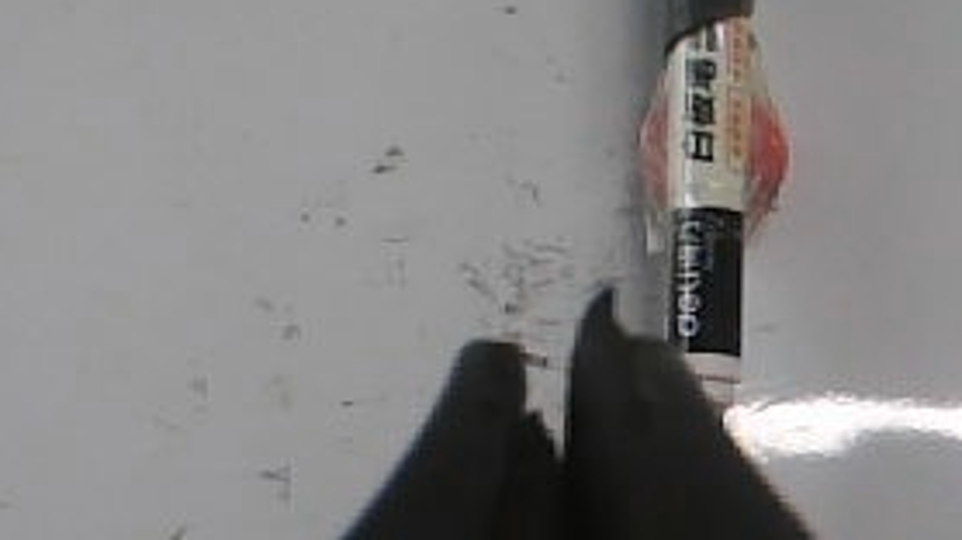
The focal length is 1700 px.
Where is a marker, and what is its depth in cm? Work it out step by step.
Location: (718, 154)
Edges: (652, 114), (773, 114)
Apparent span = 773 - 652 = 121 px
Actual span: about 2.4 cm
Distance = focal length * actual span / apparent span = 1700 * 2.4 / 121 = 33.7 cm
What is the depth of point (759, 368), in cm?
34.3
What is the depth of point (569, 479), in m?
0.101
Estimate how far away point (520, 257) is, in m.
0.351
